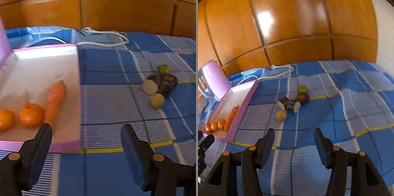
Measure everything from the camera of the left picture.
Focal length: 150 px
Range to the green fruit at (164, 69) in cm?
33.2 cm.
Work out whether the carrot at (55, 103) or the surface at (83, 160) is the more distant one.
The carrot at (55, 103).
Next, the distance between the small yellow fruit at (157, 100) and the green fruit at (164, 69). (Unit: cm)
11.1 cm.
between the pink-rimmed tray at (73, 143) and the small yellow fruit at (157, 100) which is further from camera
The small yellow fruit.
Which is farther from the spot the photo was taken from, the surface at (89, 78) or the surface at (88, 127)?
The surface at (89, 78).
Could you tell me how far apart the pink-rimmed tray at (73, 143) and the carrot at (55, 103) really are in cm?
8.0 cm.
